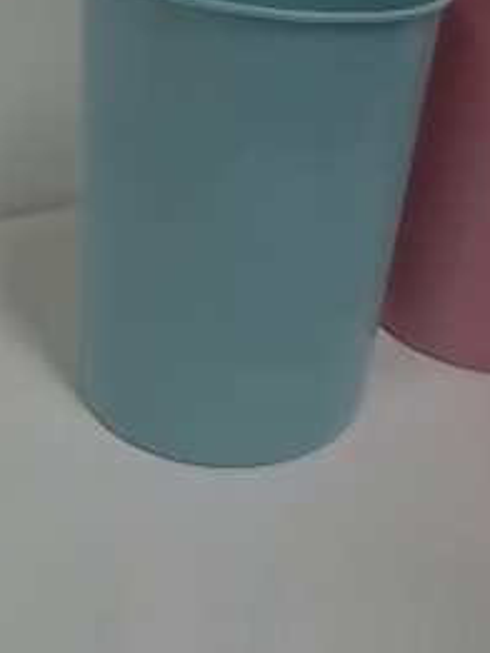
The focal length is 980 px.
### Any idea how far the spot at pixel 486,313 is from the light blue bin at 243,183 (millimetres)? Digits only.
189

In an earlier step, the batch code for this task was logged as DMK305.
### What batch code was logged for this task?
The batch code logged was DMK305.

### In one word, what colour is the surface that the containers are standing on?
White

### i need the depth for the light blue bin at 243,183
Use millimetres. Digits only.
370

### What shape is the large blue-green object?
It is roughly cylindrical, tapering slightly towards its base.

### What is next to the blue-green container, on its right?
A pink container is next to it on the right.

